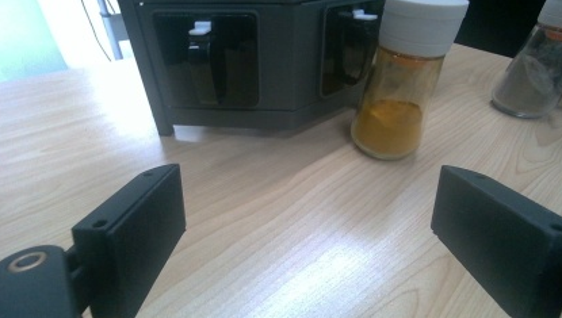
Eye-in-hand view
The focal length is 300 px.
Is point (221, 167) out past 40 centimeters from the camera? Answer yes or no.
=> No.
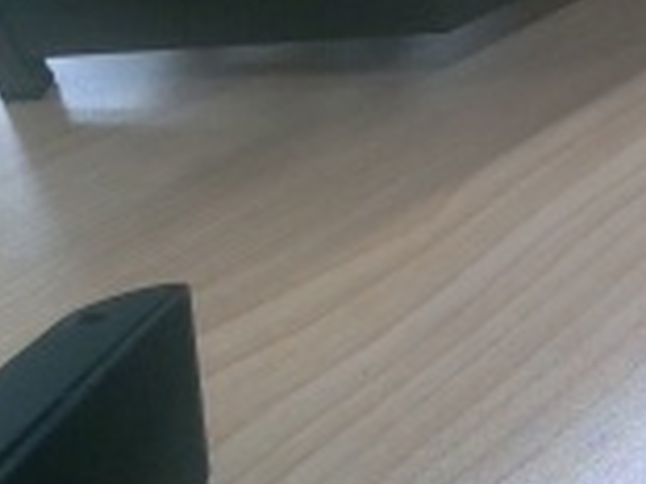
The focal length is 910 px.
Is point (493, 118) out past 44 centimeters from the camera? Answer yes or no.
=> No.
